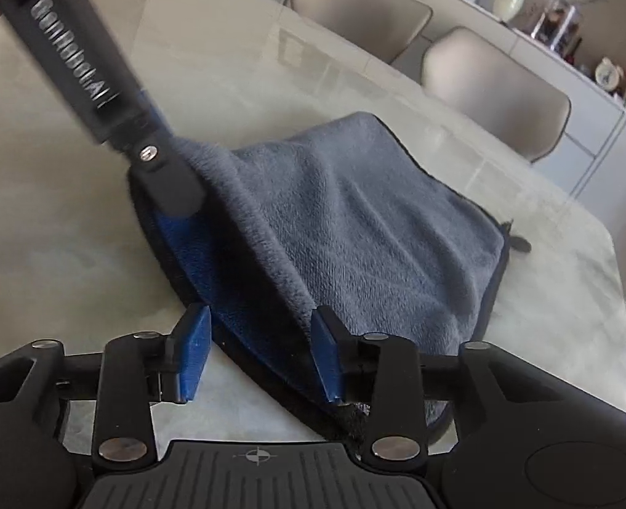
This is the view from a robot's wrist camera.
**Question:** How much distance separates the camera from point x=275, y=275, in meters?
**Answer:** 0.19

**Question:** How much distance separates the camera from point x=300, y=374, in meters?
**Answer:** 0.18

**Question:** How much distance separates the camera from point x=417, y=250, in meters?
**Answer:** 0.29

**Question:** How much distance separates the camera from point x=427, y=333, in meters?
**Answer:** 0.23

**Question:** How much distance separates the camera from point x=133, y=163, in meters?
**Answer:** 0.14

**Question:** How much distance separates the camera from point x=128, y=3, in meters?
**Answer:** 0.46

